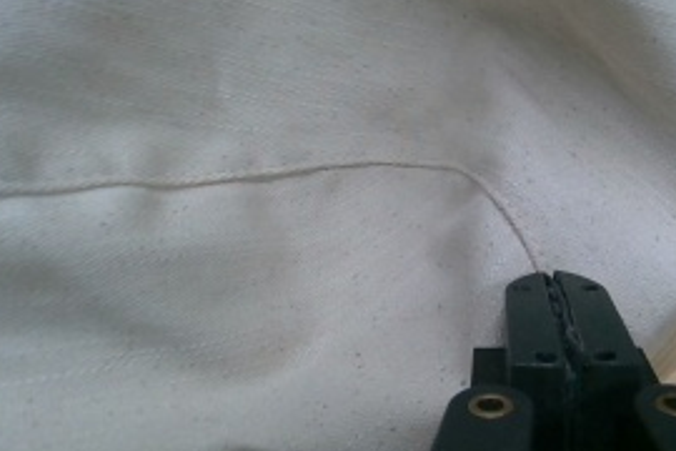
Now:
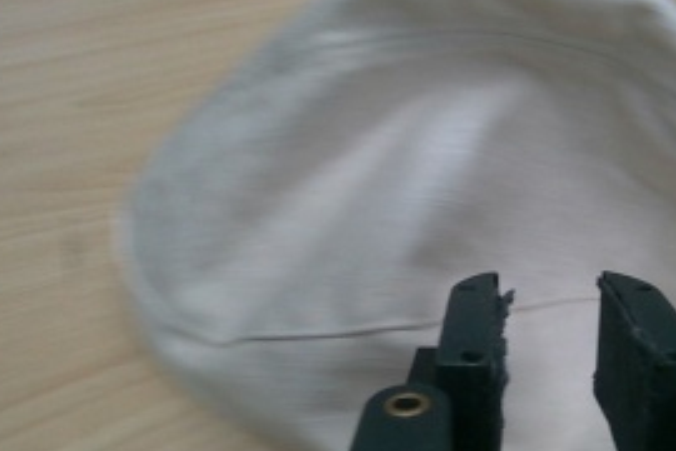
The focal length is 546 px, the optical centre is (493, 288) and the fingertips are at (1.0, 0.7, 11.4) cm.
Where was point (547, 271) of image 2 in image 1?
[294, 126]
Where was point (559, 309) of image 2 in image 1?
[314, 179]
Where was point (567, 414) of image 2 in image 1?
[311, 322]
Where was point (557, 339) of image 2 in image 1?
[308, 220]
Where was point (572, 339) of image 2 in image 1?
[331, 220]
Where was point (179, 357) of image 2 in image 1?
out of view
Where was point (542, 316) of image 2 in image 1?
[287, 189]
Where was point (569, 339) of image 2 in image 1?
[327, 220]
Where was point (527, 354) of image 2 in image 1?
[262, 240]
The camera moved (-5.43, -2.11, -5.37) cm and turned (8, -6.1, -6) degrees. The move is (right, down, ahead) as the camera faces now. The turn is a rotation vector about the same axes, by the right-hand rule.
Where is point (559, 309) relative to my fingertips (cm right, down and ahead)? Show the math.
In image 1: (314, 179)
Lens distortion: small
Without the rotation = (314, 179) rotated by (-8, 6.1, 6) degrees = (387, 244)
Shift in x = 387 - 559 = -172 px
Pixels from centre = 387 - 493 = -106 px
Depth = (focal length * move right - pixels from centre * move ahead) / shift = (546 * (-5.43) - (-106) * (-5.37)) / (-172) = (-2964.78 - 569.22) / (-172) = -3534 / (-172) = 20.5 cm
Right of the camera = (x - centre x) * depth / focal length = (559 - 493) * 20.5 / 546 = 2.5 cm
Down from the camera = (y - centre y) * depth / focal length = (309 - 288) * 20.5 / 546 = 0.8 cm
From the fingertips = (right, down, depth) - fingertips = (2.5, 0.8, 20.5) - (1.0, 0.7, 11.4) = (1.5, 0.1, 9.1) cm
Between the fingers? no
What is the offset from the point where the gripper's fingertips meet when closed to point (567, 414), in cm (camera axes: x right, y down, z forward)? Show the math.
In image 1: (311, 322)
Lens distortion: small
Without the rotation = (311, 322) rotated by (-8, 6.1, 6) degrees = (365, 381)
Shift in x = 365 - 567 = -202 px
Pixels from centre = 365 - 493 = -128 px
Depth = (focal length * move right - pixels from centre * move ahead) / shift = (546 * (-5.43) - (-128) * (-5.37)) / (-202) = (-2964.78 - 687.36) / (-202) = -3652.14 / (-202) = 18.1 cm
Right of the camera = (x - centre x) * depth / focal length = (567 - 493) * 18.1 / 546 = 2.5 cm
Down from the camera = (y - centre y) * depth / focal length = (414 - 288) * 18.1 / 546 = 4.2 cm
From the fingertips = (right, down, depth) - fingertips = (2.5, 4.2, 18.1) - (1.0, 0.7, 11.4) = (1.5, 3.5, 6.7) cm
Between the fingers? no
